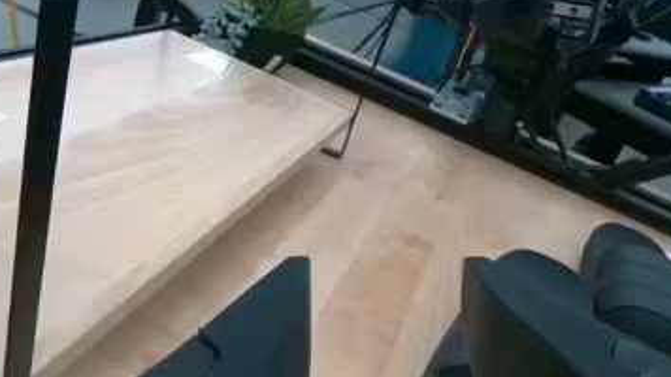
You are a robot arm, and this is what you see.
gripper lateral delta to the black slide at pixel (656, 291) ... right by 8.2 inches
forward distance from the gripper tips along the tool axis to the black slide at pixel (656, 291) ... 10.7 inches
